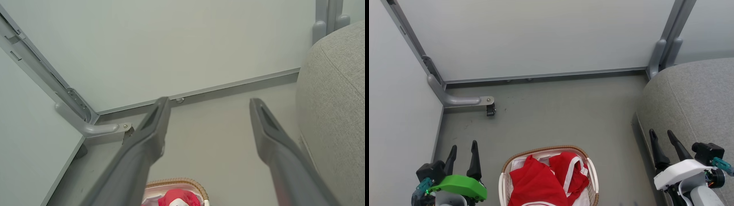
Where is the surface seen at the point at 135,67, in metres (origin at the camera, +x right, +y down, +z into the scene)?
(-0.175, -0.134, 0.760)

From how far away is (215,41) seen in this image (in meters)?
0.643

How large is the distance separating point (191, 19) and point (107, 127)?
523 mm

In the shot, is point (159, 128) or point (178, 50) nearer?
point (159, 128)

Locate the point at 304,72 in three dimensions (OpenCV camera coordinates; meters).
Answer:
(0.242, -0.059, 0.368)

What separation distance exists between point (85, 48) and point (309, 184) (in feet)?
2.633

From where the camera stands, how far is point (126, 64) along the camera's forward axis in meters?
0.755

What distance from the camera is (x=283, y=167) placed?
70 mm

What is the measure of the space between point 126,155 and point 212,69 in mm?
672

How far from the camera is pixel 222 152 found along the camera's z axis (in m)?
0.637

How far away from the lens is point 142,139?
0.279ft

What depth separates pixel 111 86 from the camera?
839 mm

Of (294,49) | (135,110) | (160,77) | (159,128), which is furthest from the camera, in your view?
(135,110)

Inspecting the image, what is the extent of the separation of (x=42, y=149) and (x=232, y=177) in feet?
2.006

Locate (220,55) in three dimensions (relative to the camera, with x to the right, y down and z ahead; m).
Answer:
(0.132, -0.165, 0.678)

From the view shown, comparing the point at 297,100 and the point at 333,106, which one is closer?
the point at 333,106

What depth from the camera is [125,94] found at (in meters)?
0.862

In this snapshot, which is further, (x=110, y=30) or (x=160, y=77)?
(x=160, y=77)

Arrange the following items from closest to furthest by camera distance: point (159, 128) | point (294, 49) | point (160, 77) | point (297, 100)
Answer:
1. point (159, 128)
2. point (297, 100)
3. point (294, 49)
4. point (160, 77)

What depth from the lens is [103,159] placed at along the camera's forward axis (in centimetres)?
83.4

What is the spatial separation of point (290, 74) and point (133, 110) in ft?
2.324

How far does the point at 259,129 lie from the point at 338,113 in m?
0.257

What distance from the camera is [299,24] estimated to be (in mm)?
565
